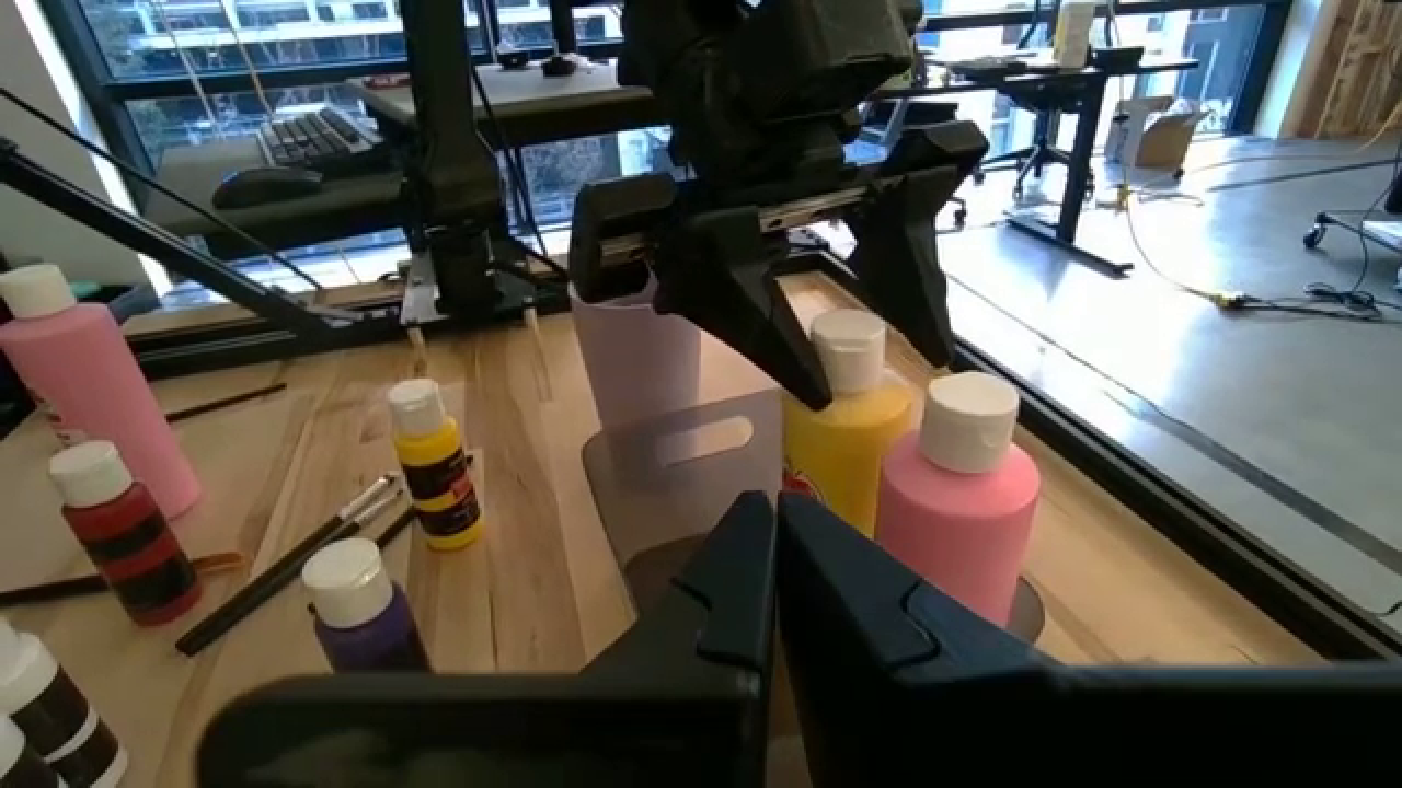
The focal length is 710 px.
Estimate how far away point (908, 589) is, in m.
0.071
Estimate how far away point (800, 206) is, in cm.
28.7
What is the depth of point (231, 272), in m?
0.612
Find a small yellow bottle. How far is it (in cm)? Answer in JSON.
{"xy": [426, 427], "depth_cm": 37.5}
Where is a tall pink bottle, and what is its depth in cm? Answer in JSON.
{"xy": [66, 349], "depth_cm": 38.2}
